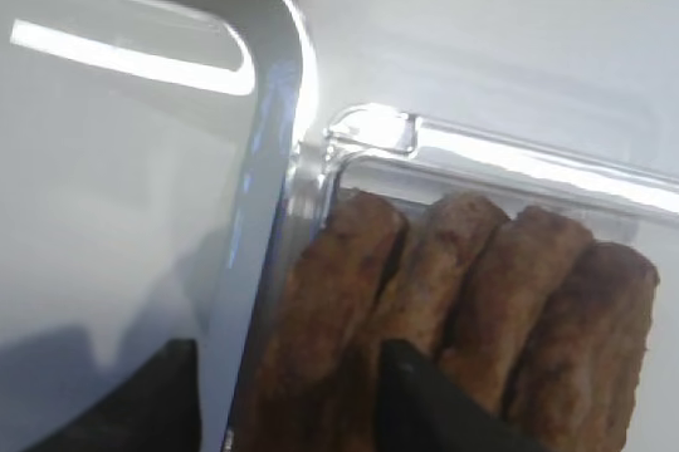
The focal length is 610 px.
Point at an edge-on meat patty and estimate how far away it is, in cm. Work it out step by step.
Position in the image: (531, 254)
Opposite edges: (468, 282), (536, 318)
Apparent size = √((536 - 468)² + (318 - 282)²) = 77 px
True size ≈ 1.8 cm
Depth = focal length × true size / apparent size = 610 × 1.8 / 77 = 14.3 cm
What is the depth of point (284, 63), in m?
0.17
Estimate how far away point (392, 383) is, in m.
0.11
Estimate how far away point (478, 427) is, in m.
0.08
